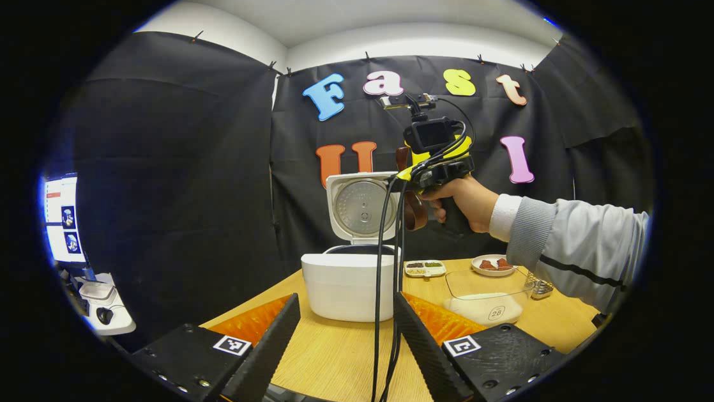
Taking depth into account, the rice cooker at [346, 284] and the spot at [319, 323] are 0.156 m apart.
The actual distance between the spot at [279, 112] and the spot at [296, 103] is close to 0.116 m.
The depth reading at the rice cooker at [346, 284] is 0.363 m.
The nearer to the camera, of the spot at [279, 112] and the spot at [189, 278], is the spot at [189, 278].
